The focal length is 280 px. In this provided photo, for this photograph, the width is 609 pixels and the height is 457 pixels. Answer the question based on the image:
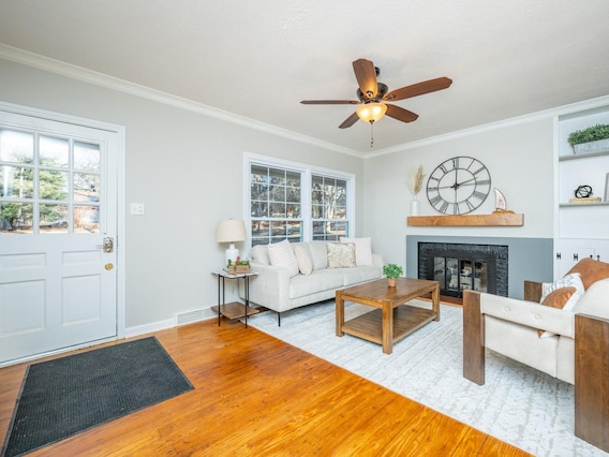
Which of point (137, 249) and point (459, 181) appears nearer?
point (137, 249)

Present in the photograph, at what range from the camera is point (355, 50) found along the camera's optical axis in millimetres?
2329

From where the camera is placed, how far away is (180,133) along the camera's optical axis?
331 cm

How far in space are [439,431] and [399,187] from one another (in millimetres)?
4144

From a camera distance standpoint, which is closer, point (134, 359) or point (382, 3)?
point (382, 3)

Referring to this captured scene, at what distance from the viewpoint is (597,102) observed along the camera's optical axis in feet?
10.8

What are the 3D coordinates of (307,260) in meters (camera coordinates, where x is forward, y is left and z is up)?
(3.74, -0.04, -0.42)

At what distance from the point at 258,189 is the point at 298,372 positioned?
8.72 feet

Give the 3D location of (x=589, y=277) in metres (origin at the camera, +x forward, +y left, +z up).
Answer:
(1.98, -2.01, -0.35)

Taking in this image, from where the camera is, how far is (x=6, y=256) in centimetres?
238

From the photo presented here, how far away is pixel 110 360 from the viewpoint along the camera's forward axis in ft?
7.91

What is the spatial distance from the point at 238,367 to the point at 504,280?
3.81m

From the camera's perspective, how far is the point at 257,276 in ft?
11.3

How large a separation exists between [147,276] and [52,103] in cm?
183

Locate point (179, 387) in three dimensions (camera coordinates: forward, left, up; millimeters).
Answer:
(2021, 900, -1149)

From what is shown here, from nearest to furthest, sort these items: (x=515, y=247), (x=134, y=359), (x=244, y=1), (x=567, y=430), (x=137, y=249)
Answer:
(x=567, y=430) → (x=244, y=1) → (x=134, y=359) → (x=137, y=249) → (x=515, y=247)

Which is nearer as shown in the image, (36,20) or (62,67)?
(36,20)

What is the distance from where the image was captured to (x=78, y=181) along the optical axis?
107 inches

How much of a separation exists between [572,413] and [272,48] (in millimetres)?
3261

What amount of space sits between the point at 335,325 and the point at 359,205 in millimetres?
2971

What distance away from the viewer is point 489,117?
3.81m

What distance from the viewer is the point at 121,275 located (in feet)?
9.53

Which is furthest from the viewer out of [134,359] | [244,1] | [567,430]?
[134,359]
